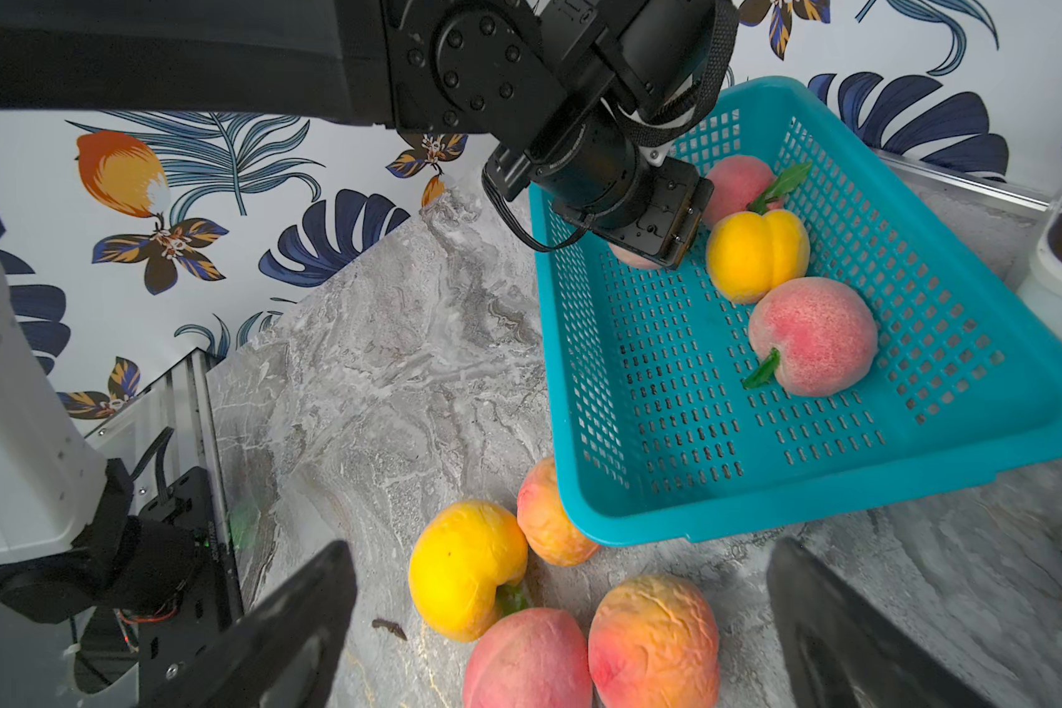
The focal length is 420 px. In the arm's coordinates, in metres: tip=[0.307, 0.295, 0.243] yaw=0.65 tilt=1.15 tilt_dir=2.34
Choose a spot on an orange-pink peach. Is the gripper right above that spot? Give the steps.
Orange-pink peach: pixel (653, 640)
Where the gripper would land: (642, 633)
Gap right in the picture ≈ 0.005 m
Gap up in the picture ≈ -0.003 m
Picture right, in the arm's axes = (cos(yaw), sin(yaw)) = (cos(0.65), sin(0.65)) = (0.796, 0.605)
Picture up, in the arm's axes = (-sin(yaw), cos(yaw)) = (-0.605, 0.796)
Move = gap right · picture right + gap up · picture up = 0.005 · (0.796, 0.605) + (-0.003) · (-0.605, 0.796) = (0.006, 0.001) m
Goal = tip + move = (0.307, 0.295) + (0.006, 0.001) = (0.313, 0.296) m
Length of the move = √(0.006² + 0.001²) = 0.006 m
Lined up (within 0.02 m)? 0.006 < 0.02, so yes
